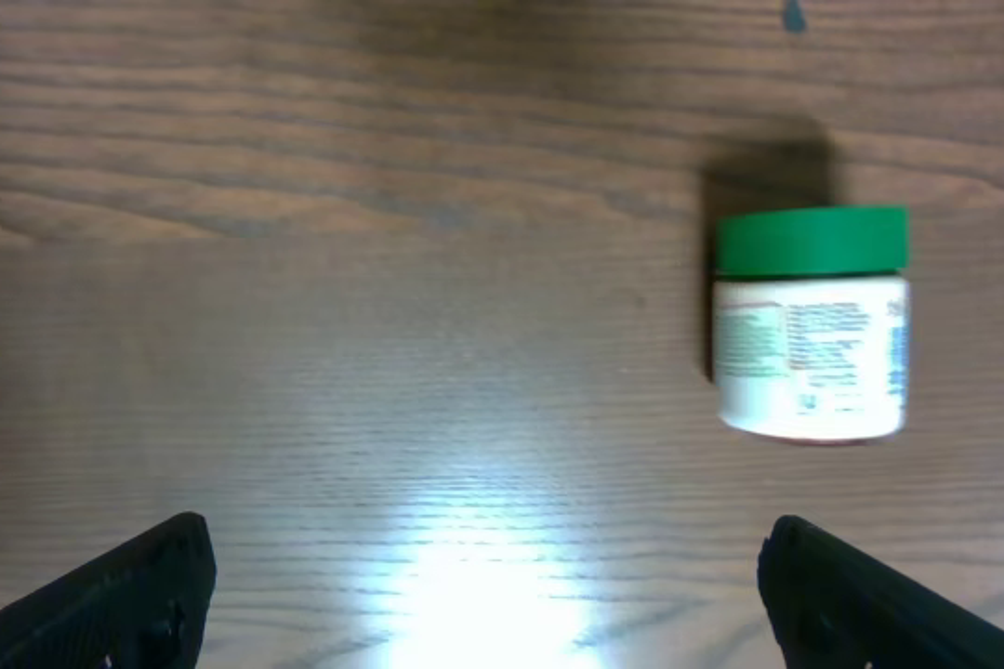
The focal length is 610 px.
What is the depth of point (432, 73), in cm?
25.0
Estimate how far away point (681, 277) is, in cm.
26.6
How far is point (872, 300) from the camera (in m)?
0.20
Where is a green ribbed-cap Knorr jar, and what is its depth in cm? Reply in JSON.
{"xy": [809, 287], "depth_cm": 20.3}
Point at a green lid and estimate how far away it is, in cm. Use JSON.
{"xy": [832, 240], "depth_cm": 20.1}
